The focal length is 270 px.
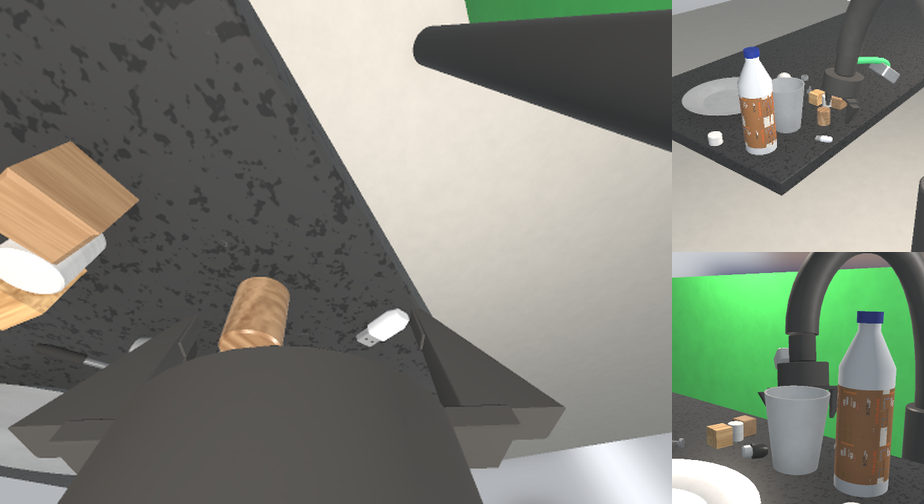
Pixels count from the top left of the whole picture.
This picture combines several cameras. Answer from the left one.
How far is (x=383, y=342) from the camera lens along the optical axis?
19.1 cm

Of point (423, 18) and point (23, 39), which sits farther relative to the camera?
point (423, 18)

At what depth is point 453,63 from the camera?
20.50 inches

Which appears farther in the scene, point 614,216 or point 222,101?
point 614,216

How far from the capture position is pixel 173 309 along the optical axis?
0.164 metres

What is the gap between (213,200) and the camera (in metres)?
0.118

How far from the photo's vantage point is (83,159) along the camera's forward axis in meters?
0.102

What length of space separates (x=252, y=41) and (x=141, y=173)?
0.222ft

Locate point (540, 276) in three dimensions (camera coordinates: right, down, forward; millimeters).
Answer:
(1009, 120, 1341)

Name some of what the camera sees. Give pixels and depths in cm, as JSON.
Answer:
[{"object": "cylinder", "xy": [257, 315], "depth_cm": 12.7}, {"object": "plug", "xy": [383, 327], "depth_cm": 16.5}, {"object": "block", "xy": [59, 203], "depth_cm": 8.9}]

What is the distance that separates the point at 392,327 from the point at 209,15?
160 millimetres

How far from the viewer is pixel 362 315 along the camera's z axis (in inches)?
6.73

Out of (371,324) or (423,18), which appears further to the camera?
(423,18)

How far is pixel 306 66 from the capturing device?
782 millimetres

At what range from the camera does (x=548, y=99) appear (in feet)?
1.000

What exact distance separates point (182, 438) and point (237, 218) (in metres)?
0.099

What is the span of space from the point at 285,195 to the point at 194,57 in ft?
0.178

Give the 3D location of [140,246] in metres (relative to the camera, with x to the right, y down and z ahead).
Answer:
(-0.096, -0.003, 0.133)
